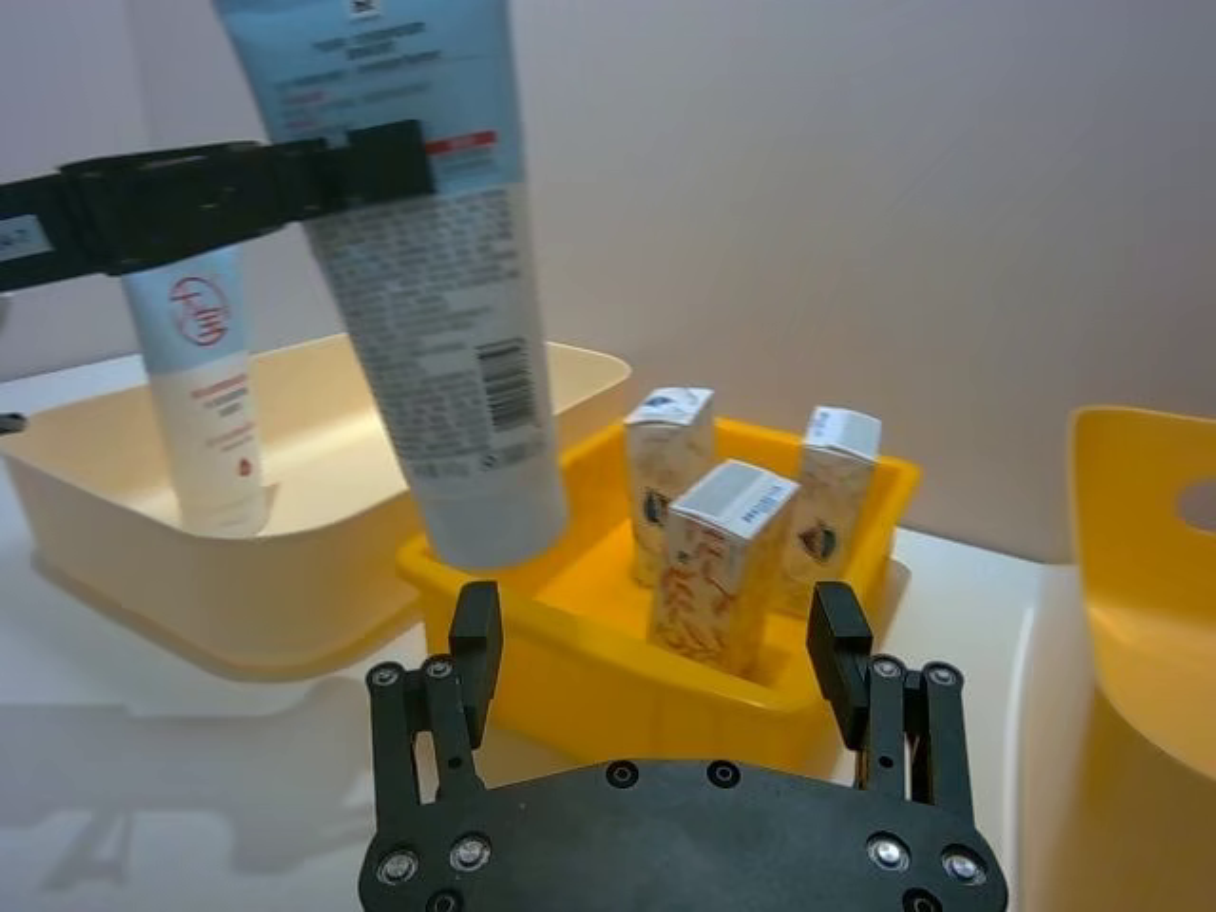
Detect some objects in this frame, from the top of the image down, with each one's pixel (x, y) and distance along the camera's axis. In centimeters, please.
small patterned carton: [669, 436]; 37.6 cm
small patterned carton: [840, 447]; 35.4 cm
yellow plastic bin: [1148, 574]; 40.1 cm
small patterned carton: [717, 584]; 28.8 cm
beige plastic bin: [318, 588]; 32.9 cm
yellow plastic bin: [580, 675]; 27.5 cm

